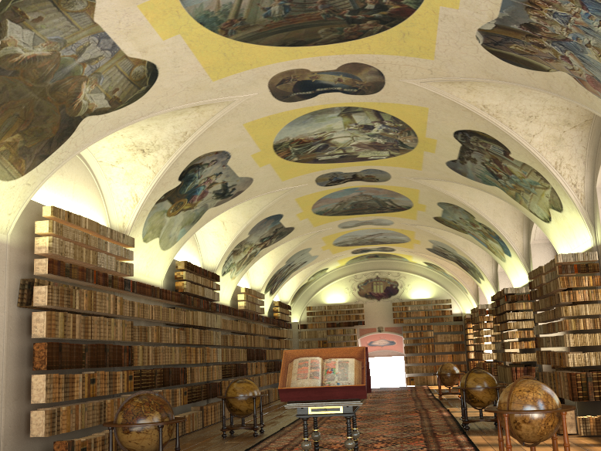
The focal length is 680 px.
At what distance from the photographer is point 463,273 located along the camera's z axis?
37.8 metres

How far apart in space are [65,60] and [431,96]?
752cm

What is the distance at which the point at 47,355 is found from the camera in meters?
12.0

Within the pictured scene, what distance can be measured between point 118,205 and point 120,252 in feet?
4.93

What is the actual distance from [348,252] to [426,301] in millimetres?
6052

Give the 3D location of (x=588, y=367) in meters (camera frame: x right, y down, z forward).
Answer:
(6.84, 3.39, 16.14)

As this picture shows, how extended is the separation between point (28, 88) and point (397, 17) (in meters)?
6.00

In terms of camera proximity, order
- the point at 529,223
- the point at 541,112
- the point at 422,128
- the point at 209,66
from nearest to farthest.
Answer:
1. the point at 209,66
2. the point at 541,112
3. the point at 422,128
4. the point at 529,223

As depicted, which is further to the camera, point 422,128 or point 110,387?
point 422,128

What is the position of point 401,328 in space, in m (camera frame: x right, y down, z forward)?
(5.94, 6.08, 40.17)

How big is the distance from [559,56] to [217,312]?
1574cm

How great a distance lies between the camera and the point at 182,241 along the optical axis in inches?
786

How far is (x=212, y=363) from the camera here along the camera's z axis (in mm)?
24315

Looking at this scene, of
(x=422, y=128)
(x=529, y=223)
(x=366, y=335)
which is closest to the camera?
(x=422, y=128)

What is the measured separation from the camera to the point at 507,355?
22.8 metres

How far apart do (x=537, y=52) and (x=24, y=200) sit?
358 inches

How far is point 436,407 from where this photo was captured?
22702 mm

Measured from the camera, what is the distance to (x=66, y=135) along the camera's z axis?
479 inches

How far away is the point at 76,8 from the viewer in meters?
9.75

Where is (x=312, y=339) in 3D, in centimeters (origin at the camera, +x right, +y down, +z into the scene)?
(72, 681, 4080)

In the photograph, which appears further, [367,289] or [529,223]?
[367,289]

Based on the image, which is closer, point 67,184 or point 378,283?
point 67,184

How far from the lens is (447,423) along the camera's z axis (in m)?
17.4
